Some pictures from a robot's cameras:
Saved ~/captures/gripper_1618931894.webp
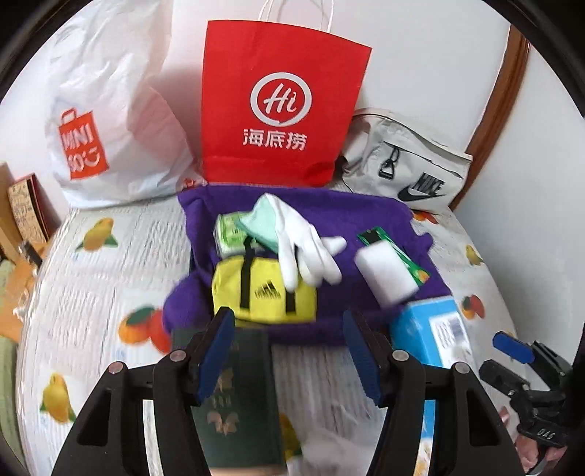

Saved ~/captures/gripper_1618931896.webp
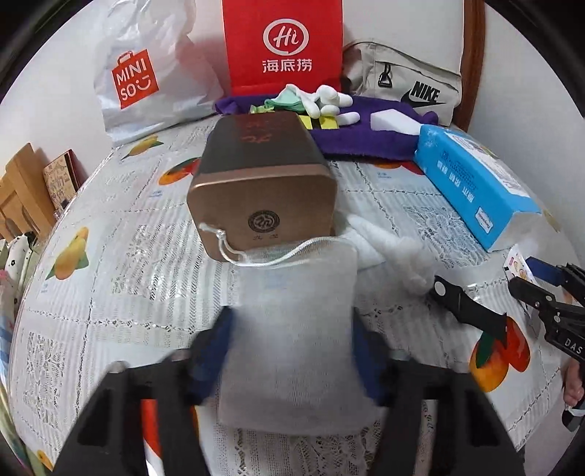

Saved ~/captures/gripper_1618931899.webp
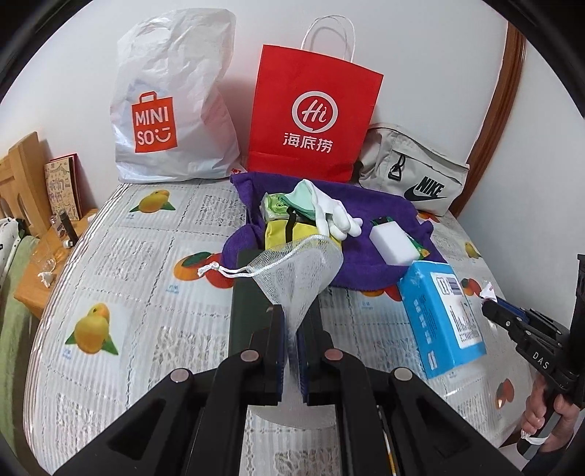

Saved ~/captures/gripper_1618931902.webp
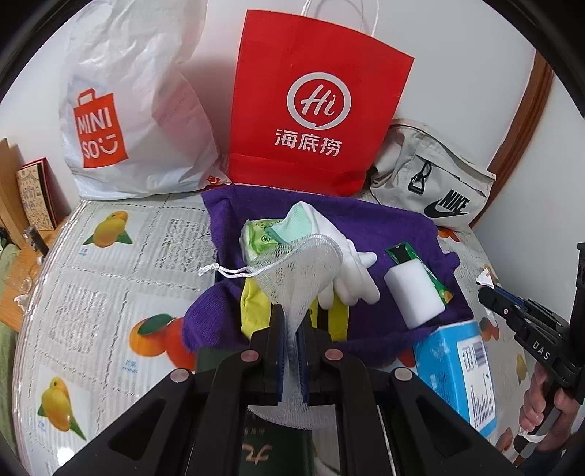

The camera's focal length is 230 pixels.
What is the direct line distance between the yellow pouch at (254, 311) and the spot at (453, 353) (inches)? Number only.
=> 8.2
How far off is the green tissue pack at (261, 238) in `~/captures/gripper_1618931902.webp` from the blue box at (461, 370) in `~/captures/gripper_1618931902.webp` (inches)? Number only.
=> 10.5
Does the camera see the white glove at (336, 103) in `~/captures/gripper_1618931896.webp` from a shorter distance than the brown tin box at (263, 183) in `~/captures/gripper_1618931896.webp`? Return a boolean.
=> False
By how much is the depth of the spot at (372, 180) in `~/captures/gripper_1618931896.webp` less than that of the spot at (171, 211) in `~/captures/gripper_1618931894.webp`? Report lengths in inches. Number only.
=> 3.5
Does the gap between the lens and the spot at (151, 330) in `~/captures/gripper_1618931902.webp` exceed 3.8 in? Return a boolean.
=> True
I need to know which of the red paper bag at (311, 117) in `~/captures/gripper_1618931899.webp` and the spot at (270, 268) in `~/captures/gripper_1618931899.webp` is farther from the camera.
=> red paper bag at (311, 117) in `~/captures/gripper_1618931899.webp`
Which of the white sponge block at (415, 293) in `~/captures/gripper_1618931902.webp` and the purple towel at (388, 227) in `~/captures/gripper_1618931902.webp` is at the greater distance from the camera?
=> purple towel
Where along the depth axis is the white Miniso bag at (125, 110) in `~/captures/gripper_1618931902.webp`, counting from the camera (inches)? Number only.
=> 5.9
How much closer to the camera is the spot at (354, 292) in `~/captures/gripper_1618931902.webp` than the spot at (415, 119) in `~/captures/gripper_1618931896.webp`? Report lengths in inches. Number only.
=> 4.7
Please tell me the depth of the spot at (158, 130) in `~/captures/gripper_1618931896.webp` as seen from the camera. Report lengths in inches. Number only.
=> 13.0
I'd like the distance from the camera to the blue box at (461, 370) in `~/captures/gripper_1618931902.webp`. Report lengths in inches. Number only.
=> 6.2
